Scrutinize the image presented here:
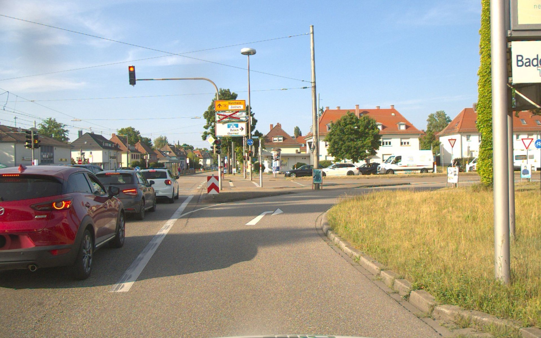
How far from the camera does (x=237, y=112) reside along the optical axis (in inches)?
1138

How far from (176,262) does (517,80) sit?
544 cm

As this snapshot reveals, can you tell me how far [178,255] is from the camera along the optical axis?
8033mm

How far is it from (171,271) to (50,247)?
177 cm

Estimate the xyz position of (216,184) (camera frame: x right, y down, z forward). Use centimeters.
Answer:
(-256, 74, 1994)

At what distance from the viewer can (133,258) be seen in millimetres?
7748

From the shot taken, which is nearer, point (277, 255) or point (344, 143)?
point (277, 255)

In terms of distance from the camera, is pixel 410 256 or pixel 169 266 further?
pixel 169 266

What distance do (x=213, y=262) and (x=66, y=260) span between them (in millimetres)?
2350

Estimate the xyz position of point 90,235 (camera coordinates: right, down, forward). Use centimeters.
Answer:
(-265, 95, 654)

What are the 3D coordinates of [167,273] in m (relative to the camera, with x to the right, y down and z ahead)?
(-1.57, 1.51, 6.68)

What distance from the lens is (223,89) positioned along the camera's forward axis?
258 feet

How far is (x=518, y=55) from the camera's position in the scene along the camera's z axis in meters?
5.16

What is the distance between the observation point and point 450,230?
9.08 metres

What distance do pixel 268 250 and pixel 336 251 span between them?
1.26 m

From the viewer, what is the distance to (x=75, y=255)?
19.3ft

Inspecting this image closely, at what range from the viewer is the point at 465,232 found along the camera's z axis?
8.30 meters

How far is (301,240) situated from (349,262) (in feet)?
7.93

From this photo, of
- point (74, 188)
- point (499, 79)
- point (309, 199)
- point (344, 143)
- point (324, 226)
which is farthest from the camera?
point (344, 143)

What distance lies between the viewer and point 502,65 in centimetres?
514

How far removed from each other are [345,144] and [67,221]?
210 feet

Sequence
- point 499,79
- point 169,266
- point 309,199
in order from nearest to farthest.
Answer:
point 499,79 → point 169,266 → point 309,199

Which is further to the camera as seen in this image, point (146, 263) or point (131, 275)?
point (146, 263)
